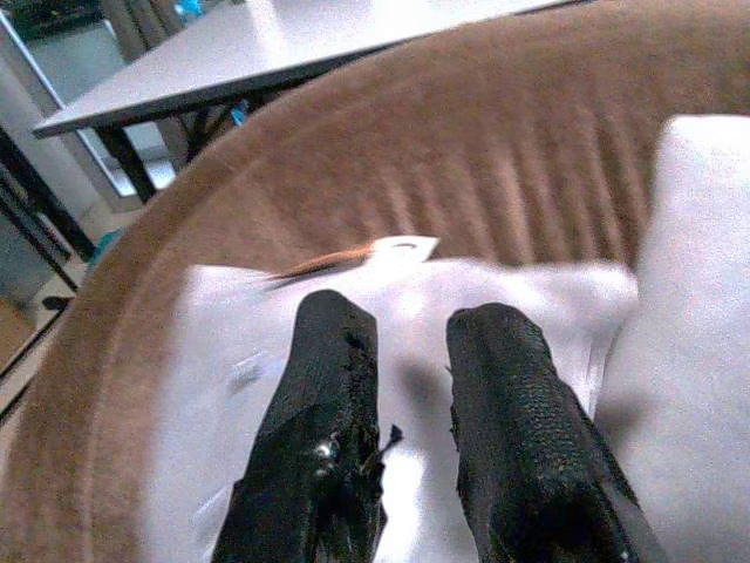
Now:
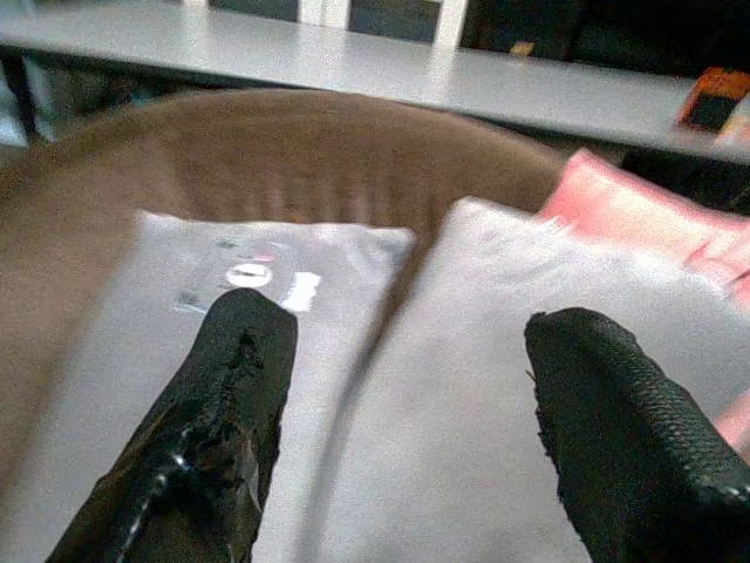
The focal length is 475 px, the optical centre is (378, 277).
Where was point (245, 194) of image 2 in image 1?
[359, 206]
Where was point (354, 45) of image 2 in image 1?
out of view
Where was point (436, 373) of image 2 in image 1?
[733, 463]
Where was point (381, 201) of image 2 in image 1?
[533, 158]
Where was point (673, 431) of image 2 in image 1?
on the gripper
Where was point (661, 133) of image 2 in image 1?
out of view
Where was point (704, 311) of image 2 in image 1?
out of view
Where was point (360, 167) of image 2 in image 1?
[493, 122]
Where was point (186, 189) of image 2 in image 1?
[291, 222]
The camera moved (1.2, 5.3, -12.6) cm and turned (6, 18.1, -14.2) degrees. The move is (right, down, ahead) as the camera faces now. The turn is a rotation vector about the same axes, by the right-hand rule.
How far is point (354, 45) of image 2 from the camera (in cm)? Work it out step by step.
Match in image 1: out of view, so can't triangulate
Depth by eye: about 97.7 cm
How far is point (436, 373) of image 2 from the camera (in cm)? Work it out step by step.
Match in image 1: (733, 463)
Lens distortion: small
Without the rotation = (733, 463) rotated by (-6, -18.1, 14.2) degrees = (498, 548)
Disparity in y = 548 - 373 = 175 px
Pixels from centre = 548 - 277 = 271 px
Depth = (focal length * move down - pixels from centre * move ahead) / disparity = (475 * 5.3 - 271 * (-12.6)) / 175 = (2517.5 - (-3414.6)) / 175 = 5932.1 / 175 = 33.9 cm
